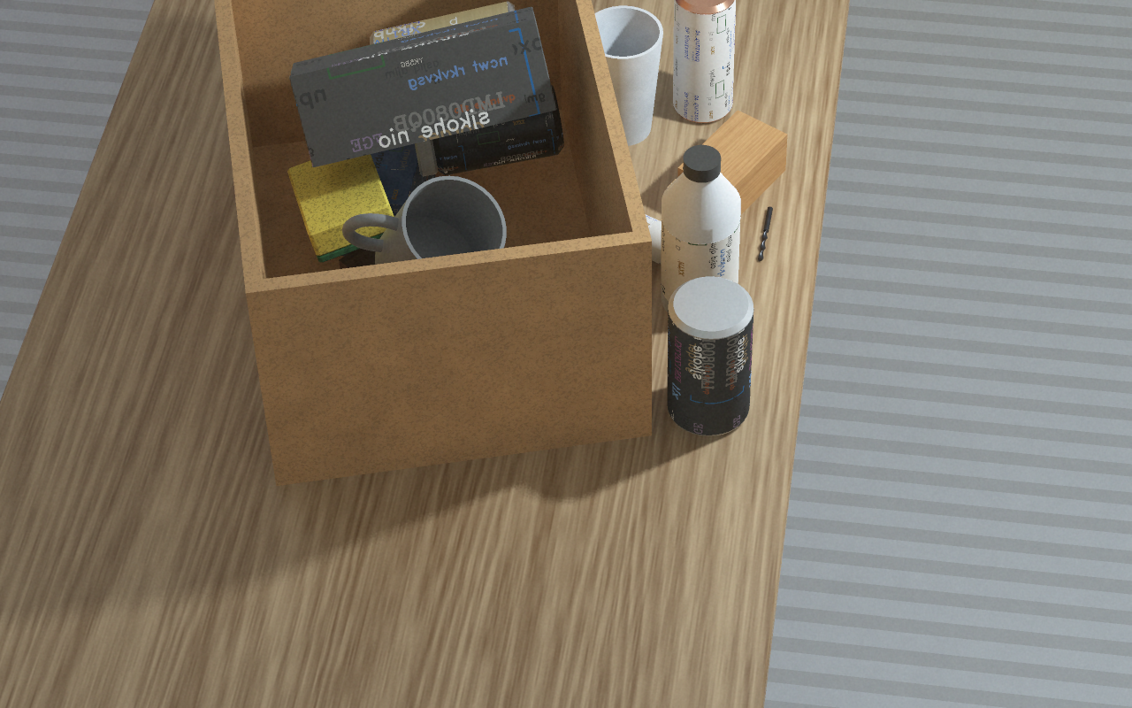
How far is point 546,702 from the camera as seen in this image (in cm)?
199.1

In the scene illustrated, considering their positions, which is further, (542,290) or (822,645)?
(822,645)

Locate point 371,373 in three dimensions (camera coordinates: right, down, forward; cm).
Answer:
(-14.7, 1.4, 205.7)

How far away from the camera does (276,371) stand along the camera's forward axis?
6.688ft

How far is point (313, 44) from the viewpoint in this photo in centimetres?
231.8

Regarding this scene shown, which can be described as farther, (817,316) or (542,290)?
(817,316)

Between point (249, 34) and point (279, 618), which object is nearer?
point (279, 618)

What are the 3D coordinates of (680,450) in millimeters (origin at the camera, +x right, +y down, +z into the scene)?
(91, 76, 2151)

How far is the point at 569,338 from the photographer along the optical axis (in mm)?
2063

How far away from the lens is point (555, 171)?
7.756ft

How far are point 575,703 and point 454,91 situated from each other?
0.500 metres

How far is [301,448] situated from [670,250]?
1.118ft

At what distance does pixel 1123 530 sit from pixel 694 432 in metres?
1.070

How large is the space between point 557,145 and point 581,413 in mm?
246

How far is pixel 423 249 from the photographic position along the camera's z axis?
84.04 inches

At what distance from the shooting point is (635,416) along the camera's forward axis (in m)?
2.142

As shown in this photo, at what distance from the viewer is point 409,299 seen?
2.004 m
